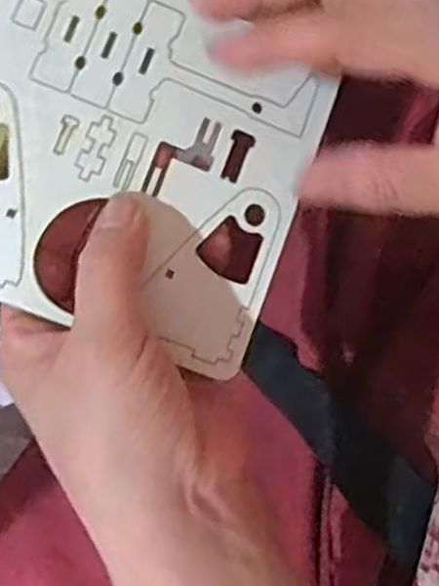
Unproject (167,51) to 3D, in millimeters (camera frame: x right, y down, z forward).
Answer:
(-21, -99, 311)

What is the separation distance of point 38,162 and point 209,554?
156 millimetres

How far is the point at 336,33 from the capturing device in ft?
0.841

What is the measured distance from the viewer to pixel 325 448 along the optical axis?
1.433 ft

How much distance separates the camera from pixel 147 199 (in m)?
0.310

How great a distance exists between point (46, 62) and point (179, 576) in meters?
0.194

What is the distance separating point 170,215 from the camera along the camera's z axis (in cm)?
31.2

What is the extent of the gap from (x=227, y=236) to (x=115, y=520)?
11.6 centimetres

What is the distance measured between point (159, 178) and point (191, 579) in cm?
14.6

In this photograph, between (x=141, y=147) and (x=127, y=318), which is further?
(x=141, y=147)

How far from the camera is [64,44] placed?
0.995ft

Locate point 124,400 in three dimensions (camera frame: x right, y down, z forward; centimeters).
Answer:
(-3.2, 3.5, 26.8)

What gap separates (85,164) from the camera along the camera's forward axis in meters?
0.306

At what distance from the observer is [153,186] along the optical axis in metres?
0.311

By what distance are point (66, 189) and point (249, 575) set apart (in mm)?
156

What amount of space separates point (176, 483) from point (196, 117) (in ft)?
0.464

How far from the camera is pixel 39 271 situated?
1.002 ft

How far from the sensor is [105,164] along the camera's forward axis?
1.008 ft

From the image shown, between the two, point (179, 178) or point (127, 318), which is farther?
point (179, 178)

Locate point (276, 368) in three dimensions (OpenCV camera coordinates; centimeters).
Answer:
(3.5, 4.5, 48.5)
